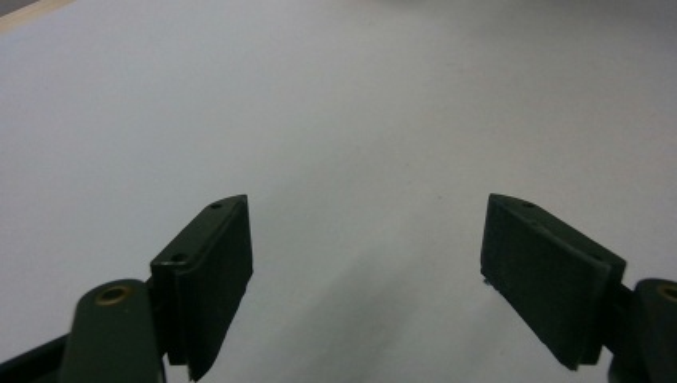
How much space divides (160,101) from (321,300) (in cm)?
16.8

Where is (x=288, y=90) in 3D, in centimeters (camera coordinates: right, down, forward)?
(-3.0, -6.2, 21.4)

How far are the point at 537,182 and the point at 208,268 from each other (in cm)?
15.0

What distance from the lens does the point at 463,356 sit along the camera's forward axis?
12.1cm

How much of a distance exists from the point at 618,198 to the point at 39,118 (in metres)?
0.328

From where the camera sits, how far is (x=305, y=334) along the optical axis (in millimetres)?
131

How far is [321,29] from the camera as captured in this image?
250 millimetres

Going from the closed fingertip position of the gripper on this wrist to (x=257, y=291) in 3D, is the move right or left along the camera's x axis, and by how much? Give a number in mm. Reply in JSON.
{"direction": "left", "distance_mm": 43}

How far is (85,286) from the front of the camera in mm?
150

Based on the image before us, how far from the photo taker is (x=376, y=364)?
122mm

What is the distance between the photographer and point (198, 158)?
18.8cm

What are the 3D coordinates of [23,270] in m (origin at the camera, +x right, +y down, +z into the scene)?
(-0.144, 0.037, 0.158)

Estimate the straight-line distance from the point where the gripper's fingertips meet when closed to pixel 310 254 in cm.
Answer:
4.8

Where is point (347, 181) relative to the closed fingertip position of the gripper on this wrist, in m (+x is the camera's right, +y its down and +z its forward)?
(-0.006, -0.011, 0.057)

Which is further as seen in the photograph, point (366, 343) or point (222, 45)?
point (222, 45)

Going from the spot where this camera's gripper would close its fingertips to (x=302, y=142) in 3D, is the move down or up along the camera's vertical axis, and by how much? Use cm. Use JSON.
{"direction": "up", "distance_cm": 3.3}

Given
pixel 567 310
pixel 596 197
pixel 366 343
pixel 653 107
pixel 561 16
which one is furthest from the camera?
pixel 561 16

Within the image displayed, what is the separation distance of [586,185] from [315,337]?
0.138 metres

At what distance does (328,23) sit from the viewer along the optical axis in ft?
0.835

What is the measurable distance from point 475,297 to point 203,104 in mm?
185

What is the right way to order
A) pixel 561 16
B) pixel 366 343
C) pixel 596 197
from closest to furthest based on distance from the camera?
pixel 366 343, pixel 596 197, pixel 561 16

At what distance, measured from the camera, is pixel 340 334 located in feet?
0.425

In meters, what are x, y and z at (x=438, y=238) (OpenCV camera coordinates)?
(0.043, 0.020, 0.148)

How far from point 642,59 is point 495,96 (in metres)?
0.093

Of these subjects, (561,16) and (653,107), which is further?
(561,16)

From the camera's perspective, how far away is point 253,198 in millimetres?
169

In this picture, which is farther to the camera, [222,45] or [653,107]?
[222,45]
